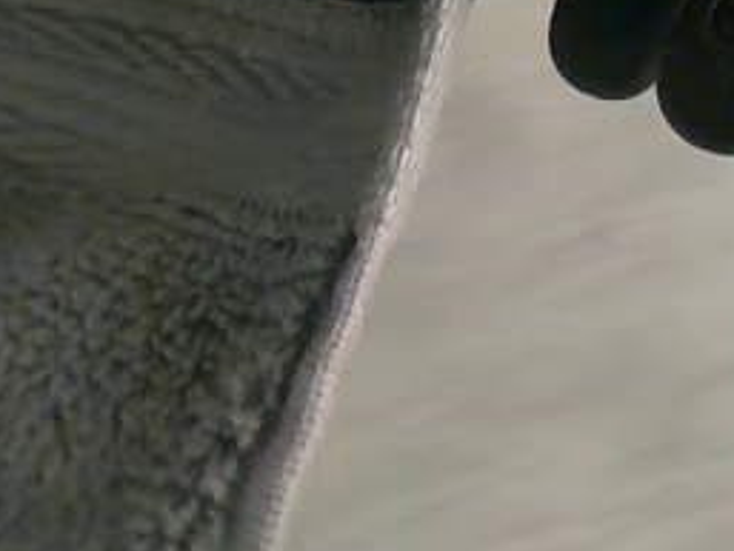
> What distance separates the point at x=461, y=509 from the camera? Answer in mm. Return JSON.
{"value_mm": 586}
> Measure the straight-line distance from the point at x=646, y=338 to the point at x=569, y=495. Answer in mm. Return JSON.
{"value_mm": 91}
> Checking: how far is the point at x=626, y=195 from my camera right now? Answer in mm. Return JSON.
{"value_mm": 570}
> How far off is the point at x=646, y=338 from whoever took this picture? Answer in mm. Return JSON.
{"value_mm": 582}
